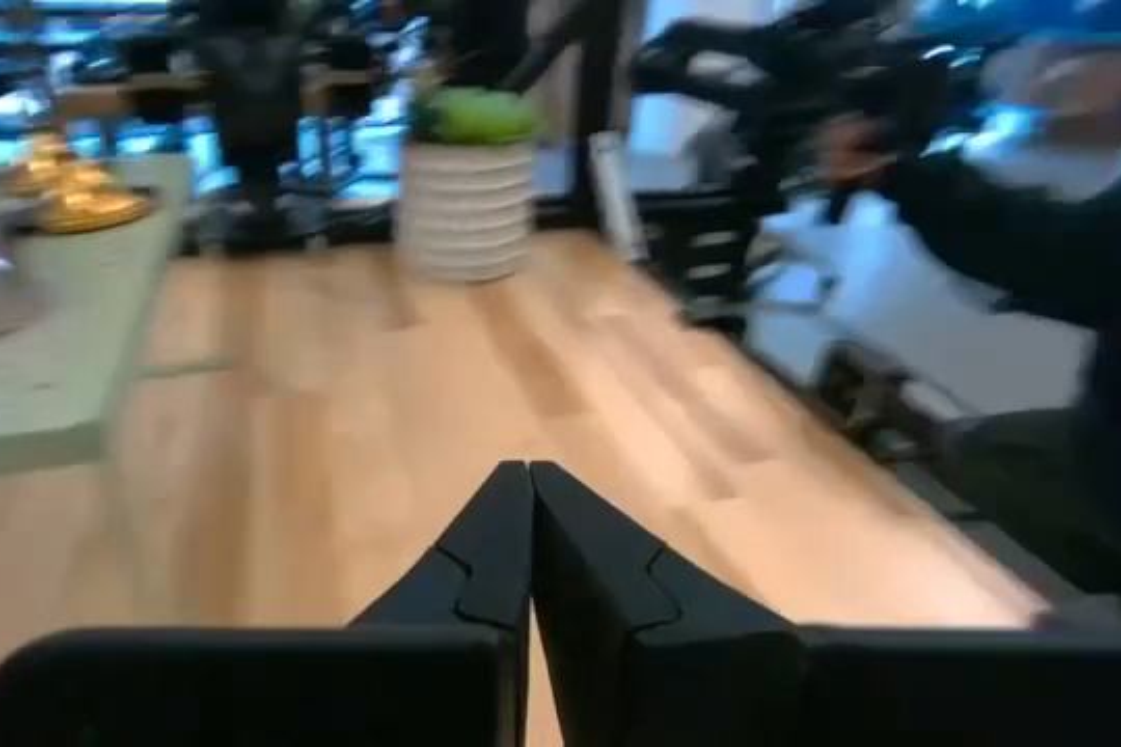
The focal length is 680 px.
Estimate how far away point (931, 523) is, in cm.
36.5
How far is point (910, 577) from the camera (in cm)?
33.1
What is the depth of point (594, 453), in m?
0.419
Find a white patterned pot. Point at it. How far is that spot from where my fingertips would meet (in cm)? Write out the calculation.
Where the fingertips would meet: pixel (532, 499), depth ≈ 11.0 cm
White patterned pot: pixel (468, 183), depth ≈ 60.0 cm
Forward = object depth - fingertip depth = 60.0 - 11.0 = 49.0 cm
Right of the fingertips ≈ -1.1 cm
Down from the fingertips ≈ -19.6 cm
Straight-line distance = √(forward² + right² + down²) = √(49.0² + (-1.1)² + (-19.6)²) = 52.8 cm
